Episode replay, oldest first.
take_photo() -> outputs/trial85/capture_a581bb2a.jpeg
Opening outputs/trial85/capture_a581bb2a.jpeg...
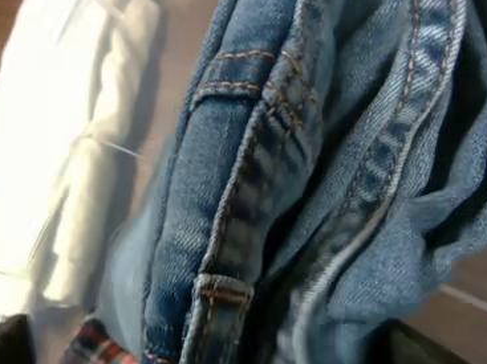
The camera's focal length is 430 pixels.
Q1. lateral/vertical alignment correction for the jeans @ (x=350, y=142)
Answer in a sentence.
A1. Relative to where the gripper currently aims, the jeans @ (x=350, y=142) lie 1.1 inches to the right and 1.6 inches up.

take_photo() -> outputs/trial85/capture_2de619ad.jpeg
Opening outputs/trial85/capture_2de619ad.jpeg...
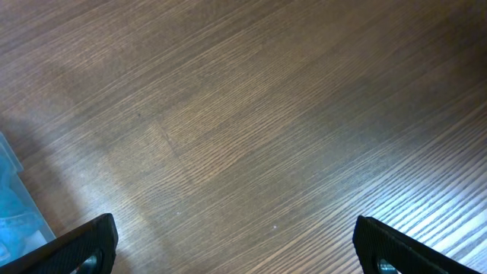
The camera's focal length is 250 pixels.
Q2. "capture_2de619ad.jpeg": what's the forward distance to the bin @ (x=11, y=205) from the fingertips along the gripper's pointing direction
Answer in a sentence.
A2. Along the gripper's pointing direction, the bin @ (x=11, y=205) lies ahead of the fingertips by 5.4 inches.

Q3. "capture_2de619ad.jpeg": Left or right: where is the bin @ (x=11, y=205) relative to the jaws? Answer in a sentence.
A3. The bin @ (x=11, y=205) lies to the gripper's left.

